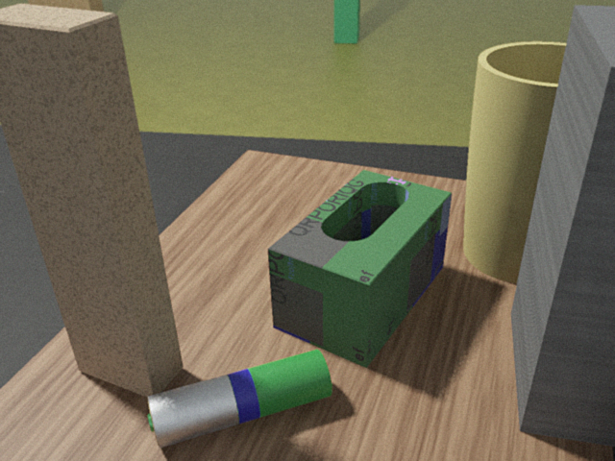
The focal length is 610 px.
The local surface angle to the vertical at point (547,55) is 0°.
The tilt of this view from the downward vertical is 57°.
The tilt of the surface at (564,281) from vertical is 0°.
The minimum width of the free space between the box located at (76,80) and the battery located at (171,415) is 9 mm.
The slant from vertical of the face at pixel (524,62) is 1°.
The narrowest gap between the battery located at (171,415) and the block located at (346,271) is 13 mm.
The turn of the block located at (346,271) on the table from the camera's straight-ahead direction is 34°.
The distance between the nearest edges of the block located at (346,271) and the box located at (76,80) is 43 mm.
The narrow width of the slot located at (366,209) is 23 mm.
